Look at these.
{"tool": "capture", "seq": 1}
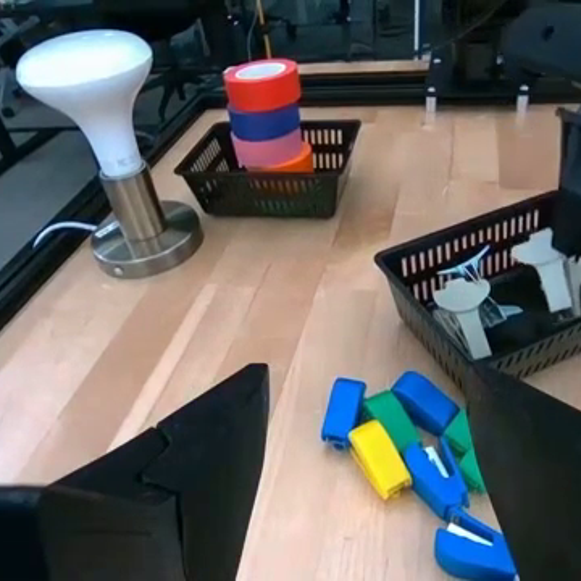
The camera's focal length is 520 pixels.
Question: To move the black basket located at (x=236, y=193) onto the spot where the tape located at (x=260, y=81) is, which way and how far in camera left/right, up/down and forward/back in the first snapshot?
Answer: 1.1 inches right, 3.2 inches up, 2.3 inches back.

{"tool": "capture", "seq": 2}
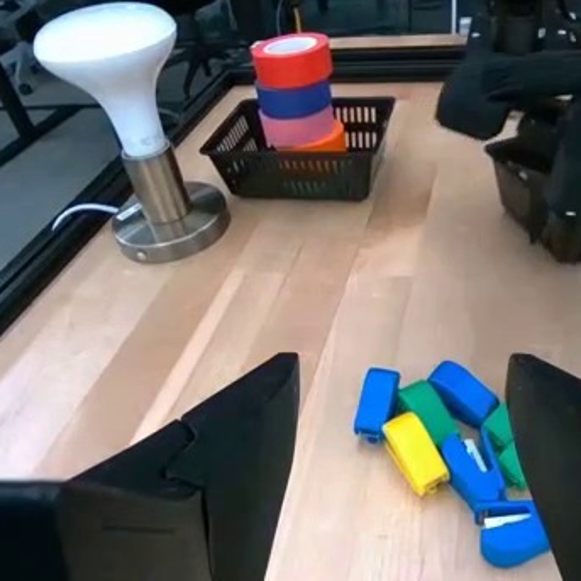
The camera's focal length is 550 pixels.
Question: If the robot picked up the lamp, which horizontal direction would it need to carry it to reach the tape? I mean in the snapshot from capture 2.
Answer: Right.

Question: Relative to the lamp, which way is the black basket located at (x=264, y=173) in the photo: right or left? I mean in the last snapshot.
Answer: Right.

